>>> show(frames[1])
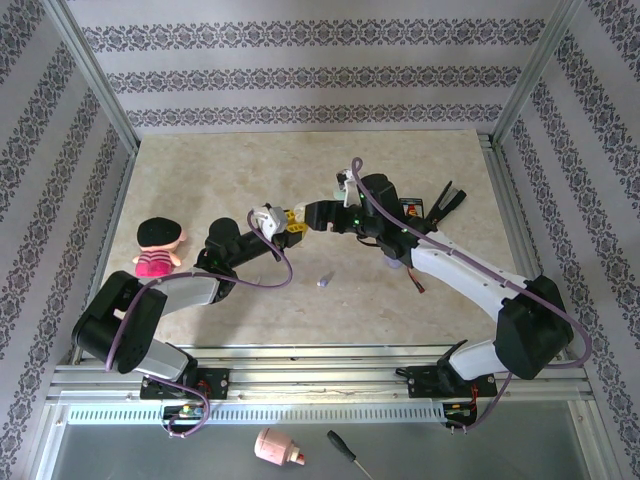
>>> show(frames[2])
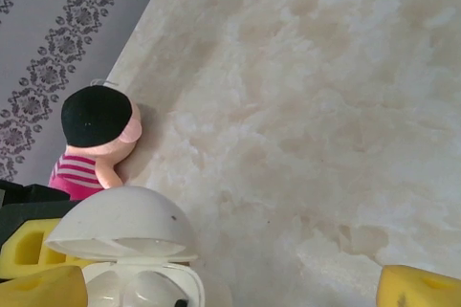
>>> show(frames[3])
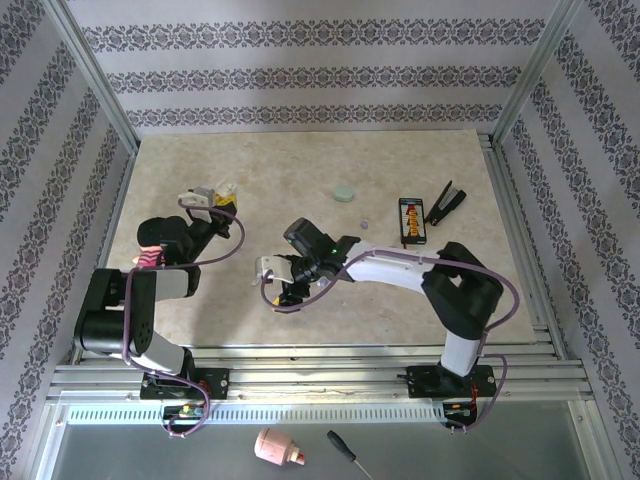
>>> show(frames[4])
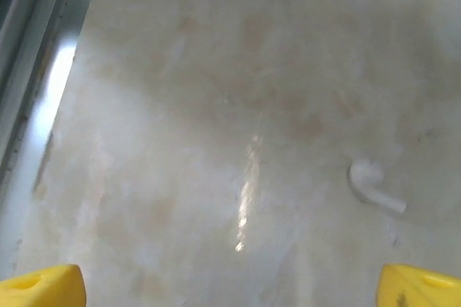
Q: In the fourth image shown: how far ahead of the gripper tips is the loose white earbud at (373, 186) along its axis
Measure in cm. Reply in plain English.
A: The approach-axis offset between the TCP and the loose white earbud at (373, 186) is 8.7 cm.
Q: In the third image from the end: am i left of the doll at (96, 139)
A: Nope.
